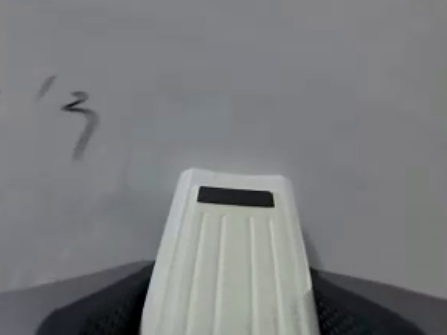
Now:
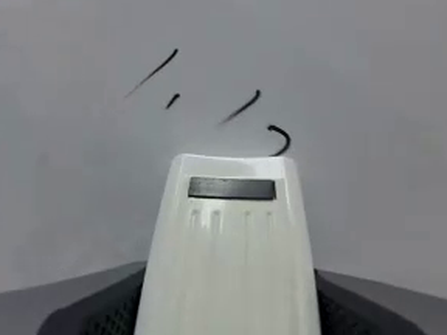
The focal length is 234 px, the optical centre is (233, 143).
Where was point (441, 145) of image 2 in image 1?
[63, 22]
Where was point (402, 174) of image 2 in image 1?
[39, 50]
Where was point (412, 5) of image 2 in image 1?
out of view
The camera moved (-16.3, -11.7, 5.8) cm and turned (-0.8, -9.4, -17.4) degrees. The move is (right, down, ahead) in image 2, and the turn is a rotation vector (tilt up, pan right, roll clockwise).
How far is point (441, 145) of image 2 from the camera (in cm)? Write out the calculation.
In image 1: (63, 22)
Lens distortion: too large to triangulate
Depth by eye ≈ 9.0 cm
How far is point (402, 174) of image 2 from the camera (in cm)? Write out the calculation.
In image 1: (39, 50)
Lens distortion: too large to triangulate
Depth by eye ≈ 9.2 cm
